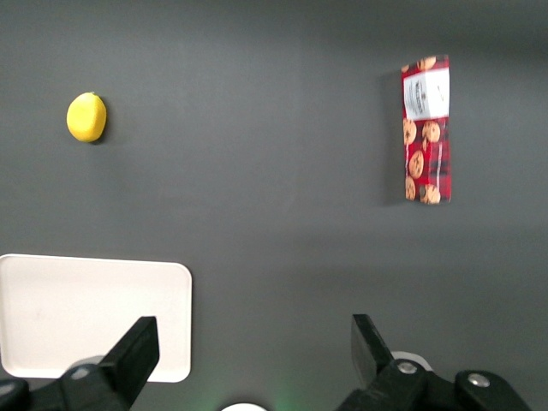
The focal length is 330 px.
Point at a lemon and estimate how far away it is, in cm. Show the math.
Location: (86, 116)
Edge pixels: (86, 92), (86, 142)
Apparent size = 142 - 92 = 50 px
Real size ≈ 8.3 cm
Depth = focal length × real size / apparent size = 330 × 8.3 / 50 = 54.8 cm
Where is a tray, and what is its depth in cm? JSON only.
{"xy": [86, 312], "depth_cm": 65.2}
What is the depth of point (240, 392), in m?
0.698
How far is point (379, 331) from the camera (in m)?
0.684
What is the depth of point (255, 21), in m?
0.576
